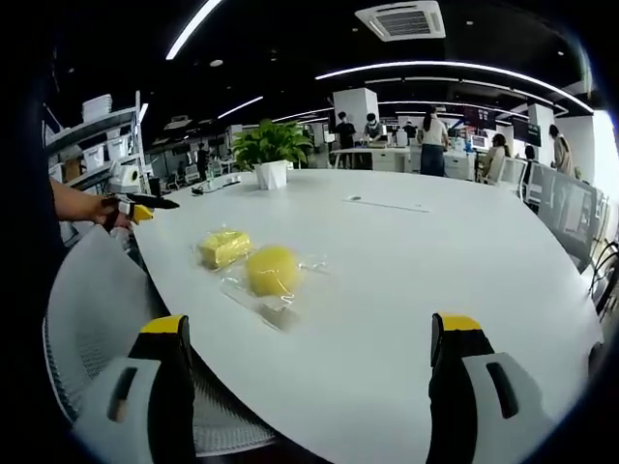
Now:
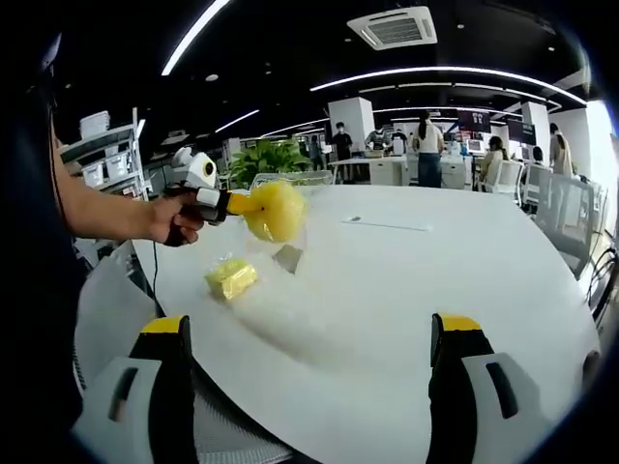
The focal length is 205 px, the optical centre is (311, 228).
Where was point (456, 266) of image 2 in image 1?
[458, 245]
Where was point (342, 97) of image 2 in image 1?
[347, 87]
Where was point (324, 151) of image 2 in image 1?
[327, 140]
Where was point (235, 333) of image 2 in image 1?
[224, 301]
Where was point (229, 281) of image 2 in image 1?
[223, 250]
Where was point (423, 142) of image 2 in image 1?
[427, 134]
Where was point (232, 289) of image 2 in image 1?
[225, 258]
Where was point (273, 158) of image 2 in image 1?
[274, 137]
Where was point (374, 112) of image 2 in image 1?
[379, 104]
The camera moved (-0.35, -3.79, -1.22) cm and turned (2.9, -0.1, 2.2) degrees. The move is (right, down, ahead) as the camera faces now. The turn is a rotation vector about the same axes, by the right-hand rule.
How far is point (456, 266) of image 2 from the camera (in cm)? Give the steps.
Same point in image 1: (458, 245)
Lens distortion: too large to triangulate
Depth: about 33.5 cm
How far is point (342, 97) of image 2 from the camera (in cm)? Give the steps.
Same point in image 1: (347, 87)
Lens distortion: too large to triangulate
Depth: about 468.2 cm
